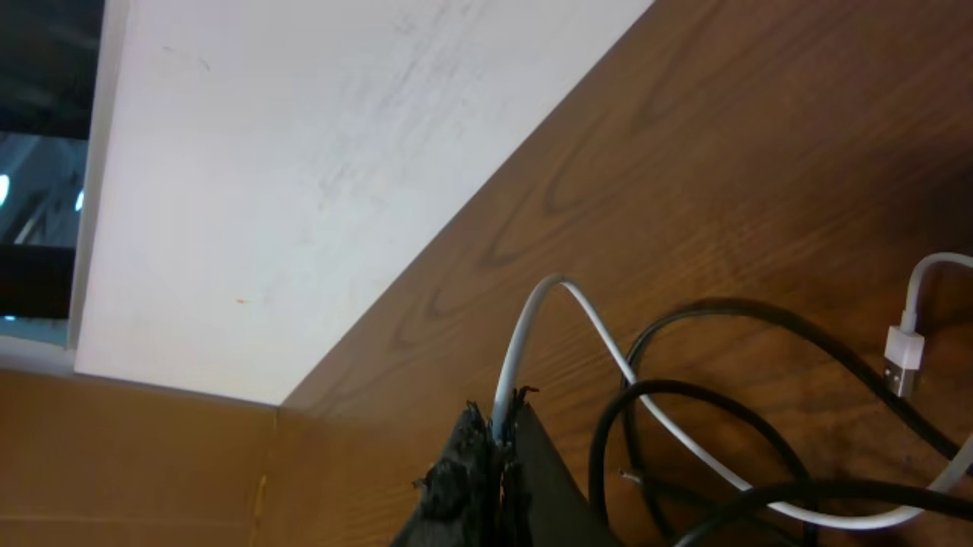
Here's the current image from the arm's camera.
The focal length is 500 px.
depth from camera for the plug Approximately 20 centimetres.
